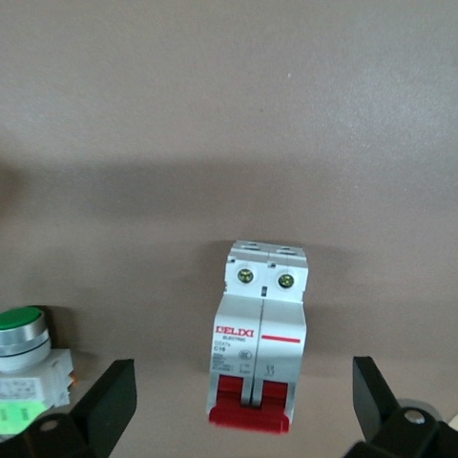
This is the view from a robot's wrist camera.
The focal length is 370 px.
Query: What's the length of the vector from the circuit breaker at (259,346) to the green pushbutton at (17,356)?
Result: approximately 140 millimetres
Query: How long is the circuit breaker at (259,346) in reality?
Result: approximately 86 millimetres
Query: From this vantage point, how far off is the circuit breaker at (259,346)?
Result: approximately 145 millimetres
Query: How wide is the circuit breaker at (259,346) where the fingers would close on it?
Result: approximately 36 millimetres
